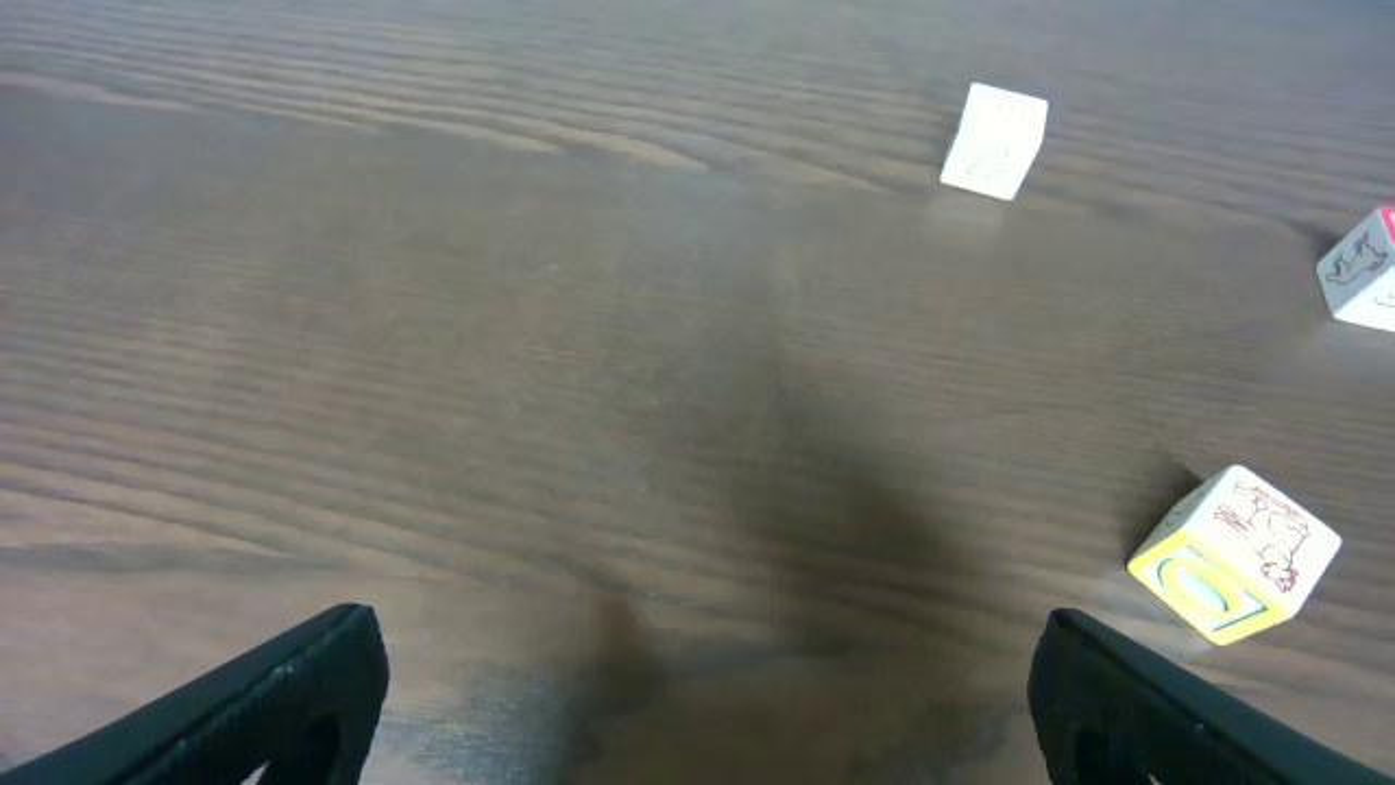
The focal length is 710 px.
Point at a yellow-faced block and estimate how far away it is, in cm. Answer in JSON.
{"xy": [1234, 554], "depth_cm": 17.5}
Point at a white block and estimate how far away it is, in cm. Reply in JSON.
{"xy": [992, 142], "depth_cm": 26.7}
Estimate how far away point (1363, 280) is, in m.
0.249
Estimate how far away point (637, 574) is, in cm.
19.8
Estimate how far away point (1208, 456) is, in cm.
22.5
